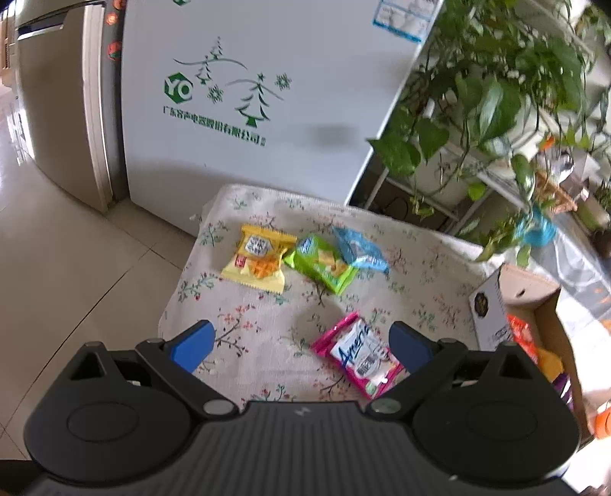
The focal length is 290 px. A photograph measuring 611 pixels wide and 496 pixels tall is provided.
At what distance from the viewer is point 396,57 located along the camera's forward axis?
0.867ft

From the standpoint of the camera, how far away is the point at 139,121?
1.503ft

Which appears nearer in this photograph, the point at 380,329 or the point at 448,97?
the point at 380,329

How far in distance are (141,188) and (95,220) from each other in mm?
175

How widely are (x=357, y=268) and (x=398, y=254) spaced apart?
0.298 feet

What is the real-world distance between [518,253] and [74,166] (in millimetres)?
1070

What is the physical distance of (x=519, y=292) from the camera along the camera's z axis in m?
0.36

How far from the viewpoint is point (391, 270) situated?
1.231 feet

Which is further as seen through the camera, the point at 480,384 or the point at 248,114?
the point at 248,114

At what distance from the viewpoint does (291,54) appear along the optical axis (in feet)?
0.99

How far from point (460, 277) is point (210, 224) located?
386 mm

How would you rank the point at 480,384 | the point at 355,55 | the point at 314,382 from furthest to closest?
the point at 355,55
the point at 314,382
the point at 480,384

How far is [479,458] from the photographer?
0.04 meters

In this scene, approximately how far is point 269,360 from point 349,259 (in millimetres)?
152

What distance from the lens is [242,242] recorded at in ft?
1.03

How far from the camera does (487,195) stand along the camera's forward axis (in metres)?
0.54

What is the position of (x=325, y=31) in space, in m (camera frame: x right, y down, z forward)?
(0.028, -0.275, 0.267)

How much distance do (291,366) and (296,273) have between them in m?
0.11

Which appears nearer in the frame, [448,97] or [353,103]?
[353,103]

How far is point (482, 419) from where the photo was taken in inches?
1.83

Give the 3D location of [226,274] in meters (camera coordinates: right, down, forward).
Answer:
(-0.079, 0.019, 0.291)

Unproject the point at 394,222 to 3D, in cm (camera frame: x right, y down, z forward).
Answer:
(15.4, -5.7, 46.0)

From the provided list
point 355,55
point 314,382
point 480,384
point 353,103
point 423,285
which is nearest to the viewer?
point 480,384
